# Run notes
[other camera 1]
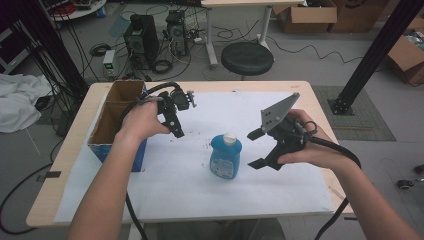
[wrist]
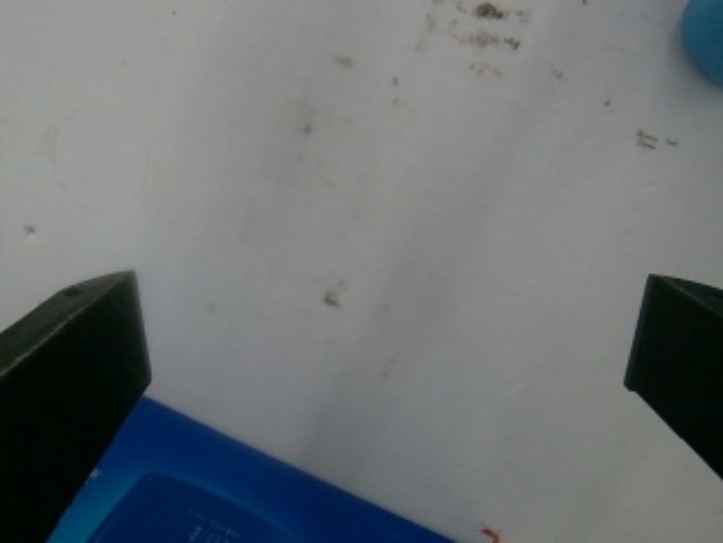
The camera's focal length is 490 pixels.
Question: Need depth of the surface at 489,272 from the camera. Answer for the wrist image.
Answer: 8.4 inches

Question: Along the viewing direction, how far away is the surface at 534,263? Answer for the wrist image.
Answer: 8.3 inches

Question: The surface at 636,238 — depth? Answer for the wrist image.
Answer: 8.0 inches

